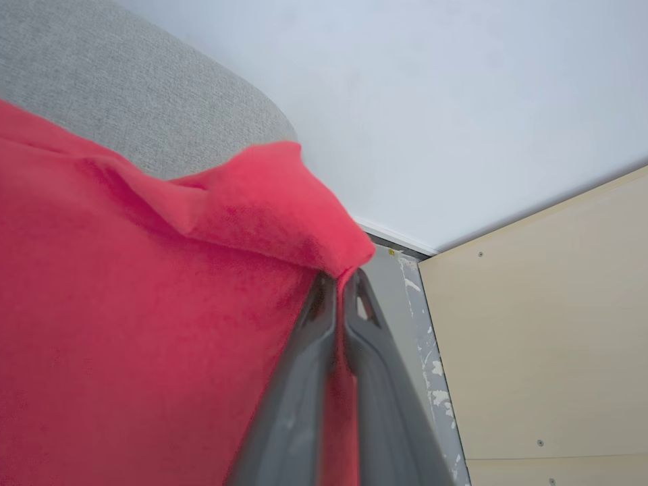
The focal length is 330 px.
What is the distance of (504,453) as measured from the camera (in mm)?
704

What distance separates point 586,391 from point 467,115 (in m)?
0.54

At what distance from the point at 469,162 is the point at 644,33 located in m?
0.30

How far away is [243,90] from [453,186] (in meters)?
0.52

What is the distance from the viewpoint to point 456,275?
37.95 inches

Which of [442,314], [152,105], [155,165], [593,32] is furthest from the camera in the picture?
[442,314]

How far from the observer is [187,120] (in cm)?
26.0

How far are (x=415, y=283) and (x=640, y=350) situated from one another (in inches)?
23.98

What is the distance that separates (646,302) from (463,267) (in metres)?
0.46

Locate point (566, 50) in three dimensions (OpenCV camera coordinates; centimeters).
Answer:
(34.0, -27.1, 44.7)

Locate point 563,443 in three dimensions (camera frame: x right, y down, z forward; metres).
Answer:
(0.456, 0.382, 0.556)

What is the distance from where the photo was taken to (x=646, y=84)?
0.49 meters

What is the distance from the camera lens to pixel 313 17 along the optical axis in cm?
41.0

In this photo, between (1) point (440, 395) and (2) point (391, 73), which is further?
(1) point (440, 395)

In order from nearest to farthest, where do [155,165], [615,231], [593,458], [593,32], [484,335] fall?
1. [155,165]
2. [593,32]
3. [593,458]
4. [615,231]
5. [484,335]

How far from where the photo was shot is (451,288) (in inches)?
38.26

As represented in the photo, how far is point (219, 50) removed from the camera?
438 mm

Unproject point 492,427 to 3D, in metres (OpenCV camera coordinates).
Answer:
(0.429, 0.471, 0.773)

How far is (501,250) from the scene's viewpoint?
0.87 m

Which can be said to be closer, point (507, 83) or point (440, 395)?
point (507, 83)

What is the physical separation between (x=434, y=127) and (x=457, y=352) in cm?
65.9

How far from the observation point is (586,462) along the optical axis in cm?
51.3

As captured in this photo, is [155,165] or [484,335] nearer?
[155,165]
